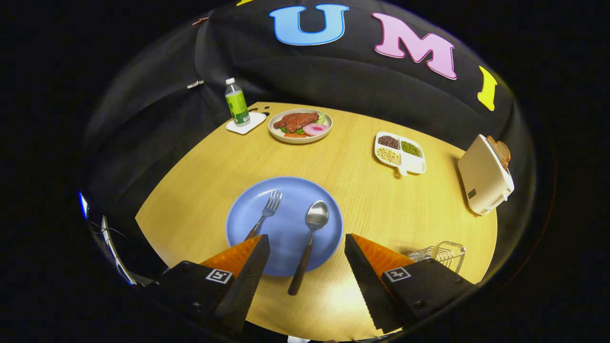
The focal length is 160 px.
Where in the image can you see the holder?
(441, 254)

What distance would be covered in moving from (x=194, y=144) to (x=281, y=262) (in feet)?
2.93

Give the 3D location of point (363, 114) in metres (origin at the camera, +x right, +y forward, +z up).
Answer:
(0.233, 0.587, 0.309)

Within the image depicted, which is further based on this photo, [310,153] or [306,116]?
[306,116]

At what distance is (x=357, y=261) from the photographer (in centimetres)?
10.1

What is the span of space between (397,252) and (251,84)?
0.95 m

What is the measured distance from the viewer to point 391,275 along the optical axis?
0.202 feet

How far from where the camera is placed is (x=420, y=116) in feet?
1.55

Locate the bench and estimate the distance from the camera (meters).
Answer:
(361, 190), 0.315 meters

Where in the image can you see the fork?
(265, 215)

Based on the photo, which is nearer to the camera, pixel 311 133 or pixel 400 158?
pixel 400 158

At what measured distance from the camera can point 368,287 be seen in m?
0.07

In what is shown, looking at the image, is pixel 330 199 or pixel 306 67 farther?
pixel 306 67

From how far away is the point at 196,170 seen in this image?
0.36 m

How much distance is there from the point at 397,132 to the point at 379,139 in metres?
0.14

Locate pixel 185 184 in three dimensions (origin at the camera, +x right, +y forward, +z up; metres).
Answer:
(-0.334, 0.326, -0.020)

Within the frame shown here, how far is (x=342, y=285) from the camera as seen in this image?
0.603 feet

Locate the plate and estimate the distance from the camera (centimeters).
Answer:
[284,226], 25.8 centimeters

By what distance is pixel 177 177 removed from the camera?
0.34 metres

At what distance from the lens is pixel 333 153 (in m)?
0.40

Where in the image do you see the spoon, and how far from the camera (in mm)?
[310,241], 229 mm

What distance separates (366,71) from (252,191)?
58.8 centimetres
